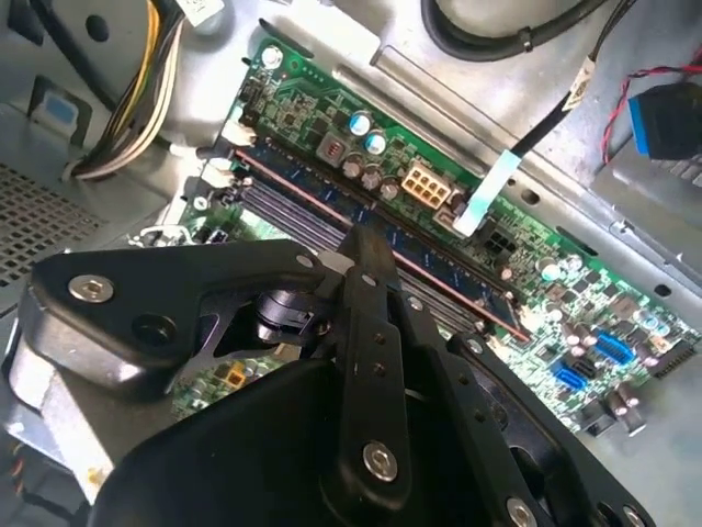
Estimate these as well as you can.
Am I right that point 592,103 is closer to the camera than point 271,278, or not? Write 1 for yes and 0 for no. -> 0
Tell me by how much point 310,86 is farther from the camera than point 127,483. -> 123 mm
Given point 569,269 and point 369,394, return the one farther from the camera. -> point 569,269
